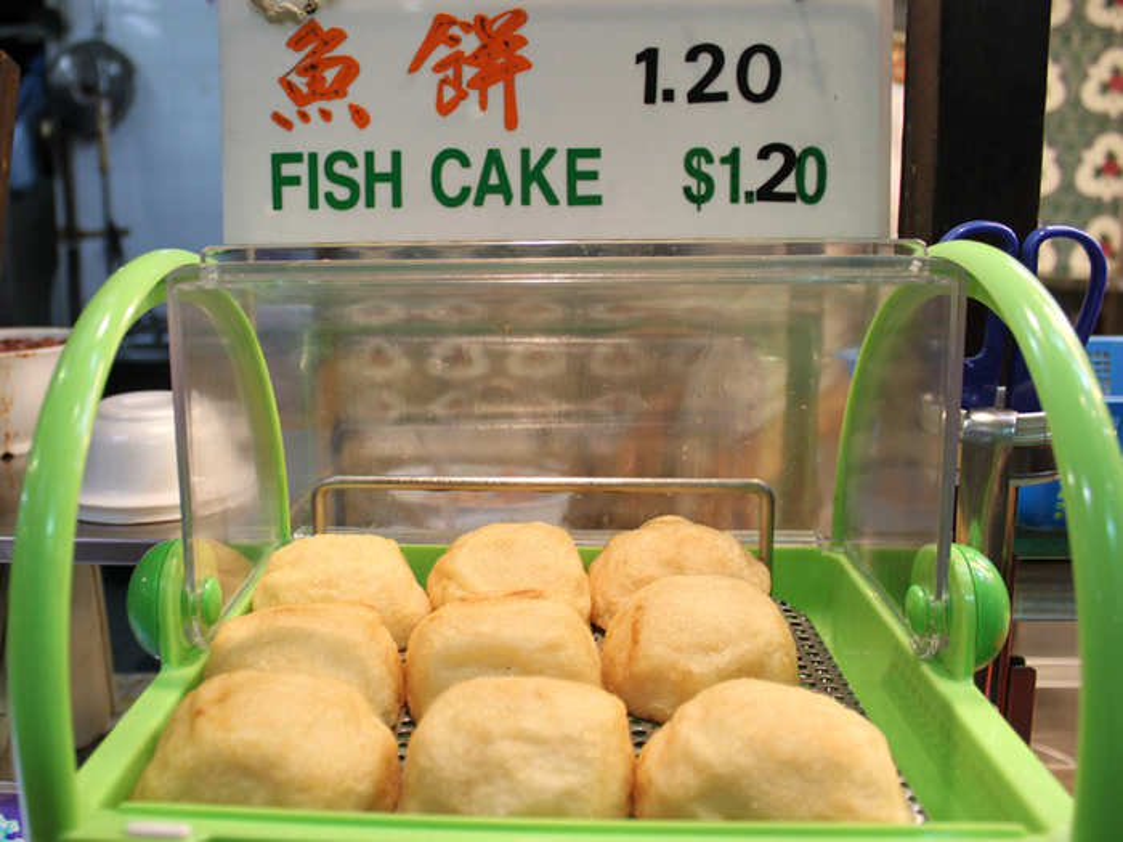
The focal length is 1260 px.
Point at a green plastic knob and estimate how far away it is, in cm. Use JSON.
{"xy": [987, 605], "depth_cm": 37.4}
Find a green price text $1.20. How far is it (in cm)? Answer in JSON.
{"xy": [770, 190], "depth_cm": 48.9}
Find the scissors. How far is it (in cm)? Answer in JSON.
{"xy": [997, 331], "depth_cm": 47.8}
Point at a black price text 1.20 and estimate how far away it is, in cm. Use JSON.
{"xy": [711, 77], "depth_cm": 48.7}
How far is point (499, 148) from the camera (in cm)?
49.4
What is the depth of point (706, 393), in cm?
51.4
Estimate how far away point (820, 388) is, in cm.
51.0
